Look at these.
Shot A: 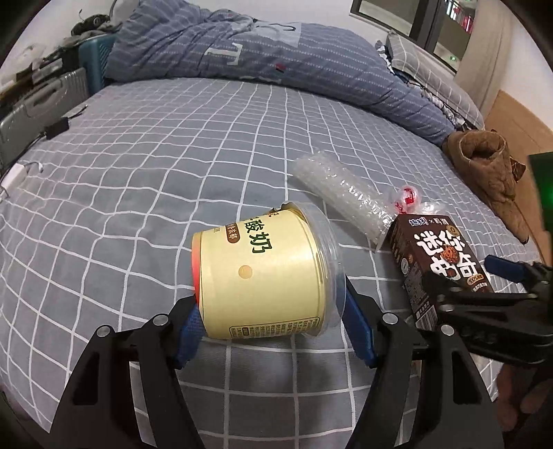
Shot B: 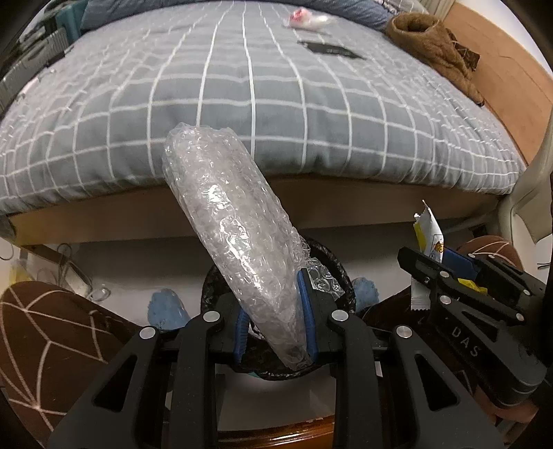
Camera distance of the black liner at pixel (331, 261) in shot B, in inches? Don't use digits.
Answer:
sixteen inches
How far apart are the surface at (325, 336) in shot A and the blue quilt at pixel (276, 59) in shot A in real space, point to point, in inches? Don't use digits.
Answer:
twenty-nine inches
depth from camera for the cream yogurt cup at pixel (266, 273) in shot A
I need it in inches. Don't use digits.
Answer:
four inches
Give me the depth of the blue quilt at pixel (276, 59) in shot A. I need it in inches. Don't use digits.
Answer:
twenty-one inches
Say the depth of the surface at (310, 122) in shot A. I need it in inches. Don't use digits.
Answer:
eighteen inches
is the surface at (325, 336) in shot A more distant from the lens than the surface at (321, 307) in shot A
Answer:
yes
